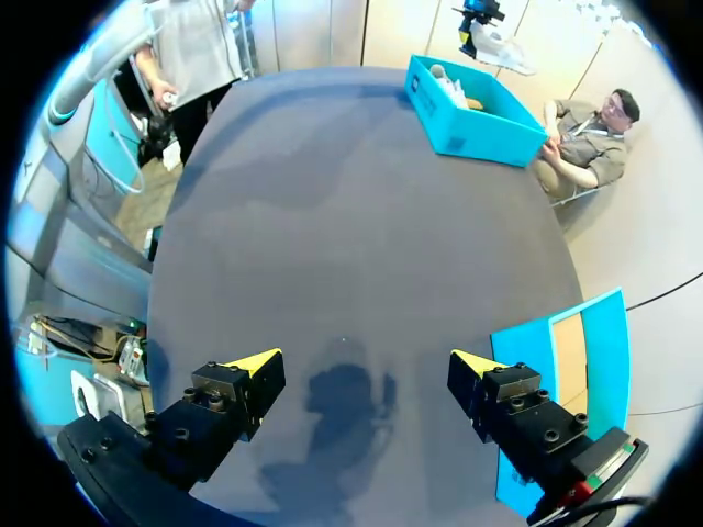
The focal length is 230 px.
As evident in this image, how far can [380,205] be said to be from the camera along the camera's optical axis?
1.356 feet

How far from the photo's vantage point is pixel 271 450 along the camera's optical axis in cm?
25.5

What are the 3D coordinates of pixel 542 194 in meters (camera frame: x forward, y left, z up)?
(0.486, -0.489, 0.211)

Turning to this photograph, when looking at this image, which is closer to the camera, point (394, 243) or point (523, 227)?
point (394, 243)

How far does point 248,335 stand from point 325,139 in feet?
1.44

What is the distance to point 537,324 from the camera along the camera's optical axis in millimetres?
233

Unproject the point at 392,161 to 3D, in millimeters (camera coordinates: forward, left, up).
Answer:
(456, -55, 232)

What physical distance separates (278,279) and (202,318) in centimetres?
15.8

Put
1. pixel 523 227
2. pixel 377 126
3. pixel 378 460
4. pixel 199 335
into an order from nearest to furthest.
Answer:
pixel 378 460, pixel 199 335, pixel 523 227, pixel 377 126

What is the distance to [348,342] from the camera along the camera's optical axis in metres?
0.33

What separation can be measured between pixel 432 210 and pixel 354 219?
0.15 meters

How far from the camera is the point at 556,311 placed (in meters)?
0.37

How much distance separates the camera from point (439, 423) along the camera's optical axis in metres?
0.29

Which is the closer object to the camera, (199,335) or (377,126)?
(199,335)

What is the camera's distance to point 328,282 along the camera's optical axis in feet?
1.17

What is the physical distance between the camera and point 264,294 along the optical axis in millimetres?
340

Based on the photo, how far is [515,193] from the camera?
46.8 cm

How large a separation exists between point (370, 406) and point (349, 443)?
0.07 m

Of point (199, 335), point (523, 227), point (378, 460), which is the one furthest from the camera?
point (523, 227)

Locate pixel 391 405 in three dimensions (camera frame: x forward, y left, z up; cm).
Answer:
(30.0, -3.6, -20.1)

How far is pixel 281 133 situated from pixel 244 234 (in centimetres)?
29.1

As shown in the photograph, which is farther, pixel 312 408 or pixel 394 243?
pixel 394 243

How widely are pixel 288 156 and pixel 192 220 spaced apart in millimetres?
250
